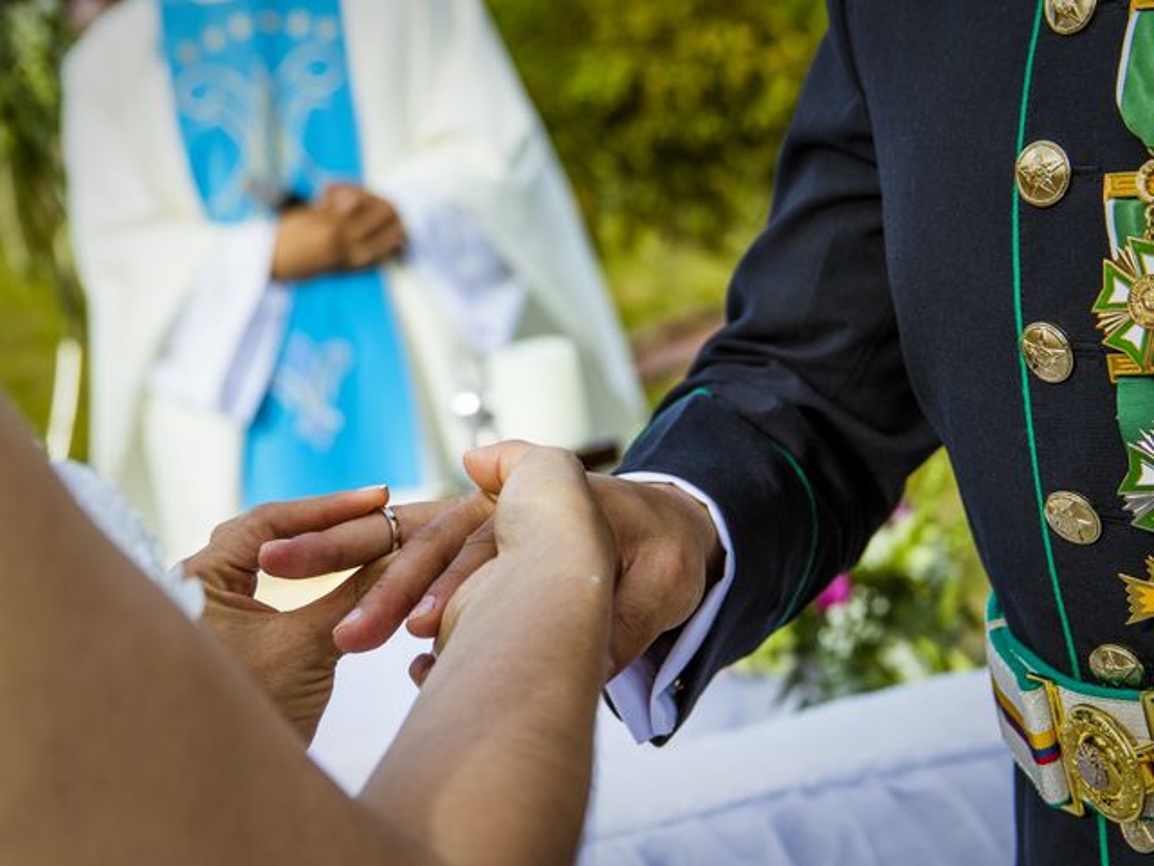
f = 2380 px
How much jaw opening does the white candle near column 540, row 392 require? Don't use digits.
Ten centimetres.
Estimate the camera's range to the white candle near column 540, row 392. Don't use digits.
Two hundred fifty-seven centimetres.
